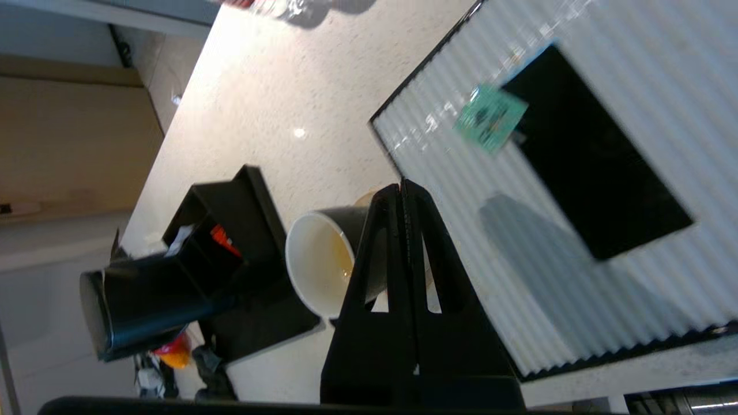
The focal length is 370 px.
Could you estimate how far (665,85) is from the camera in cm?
10.5

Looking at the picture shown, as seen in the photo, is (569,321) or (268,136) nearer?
(569,321)

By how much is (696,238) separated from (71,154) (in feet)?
9.124

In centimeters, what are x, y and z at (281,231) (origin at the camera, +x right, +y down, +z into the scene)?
(-12.0, 2.9, 49.6)

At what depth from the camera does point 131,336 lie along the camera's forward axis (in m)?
0.519

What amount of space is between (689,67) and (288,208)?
0.437 meters

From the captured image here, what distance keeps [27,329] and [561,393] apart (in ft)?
7.314

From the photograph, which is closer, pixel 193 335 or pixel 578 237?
pixel 578 237

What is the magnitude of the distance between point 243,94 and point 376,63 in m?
0.245

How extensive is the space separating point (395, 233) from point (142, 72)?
121.99 inches

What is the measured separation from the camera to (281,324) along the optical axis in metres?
0.536

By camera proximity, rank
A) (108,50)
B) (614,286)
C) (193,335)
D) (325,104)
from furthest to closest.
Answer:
(108,50)
(193,335)
(325,104)
(614,286)

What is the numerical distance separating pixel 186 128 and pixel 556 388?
65.0 centimetres

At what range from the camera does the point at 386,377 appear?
0.069m

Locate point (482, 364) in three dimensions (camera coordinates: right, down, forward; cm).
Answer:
(2.1, 2.9, 7.0)

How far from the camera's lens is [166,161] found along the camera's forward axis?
2.368 ft

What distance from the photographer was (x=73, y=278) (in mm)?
1842

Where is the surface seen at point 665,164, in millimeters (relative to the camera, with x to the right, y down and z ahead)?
(86, -13, 108)

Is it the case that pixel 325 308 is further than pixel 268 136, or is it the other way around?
pixel 268 136

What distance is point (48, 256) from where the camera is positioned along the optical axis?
73.18 inches

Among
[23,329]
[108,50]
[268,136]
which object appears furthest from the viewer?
[108,50]

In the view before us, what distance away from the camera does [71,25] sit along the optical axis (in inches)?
98.43

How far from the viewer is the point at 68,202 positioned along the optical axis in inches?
81.78
